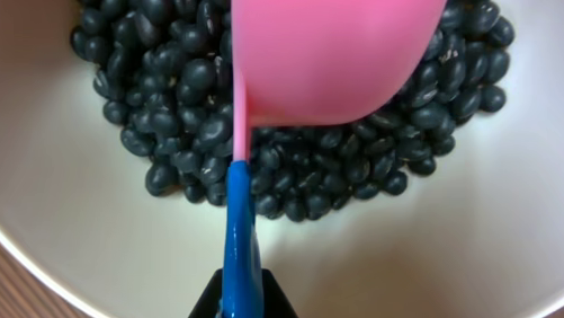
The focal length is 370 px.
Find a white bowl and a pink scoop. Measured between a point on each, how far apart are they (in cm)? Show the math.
White bowl: pixel (430, 270), depth ≈ 10.9 cm
Pink scoop: pixel (337, 8), depth ≈ 7.7 cm
Gap across the image ≈ 7.5 cm
Depth gap = 10.9 − 7.7 = 3.2 cm
Distance = √(gap across the image² + depth gap²) = √(7.5² + 3.2²) = 8.2 cm
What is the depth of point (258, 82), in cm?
8.7
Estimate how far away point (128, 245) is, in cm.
11.8
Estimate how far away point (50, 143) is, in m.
0.112
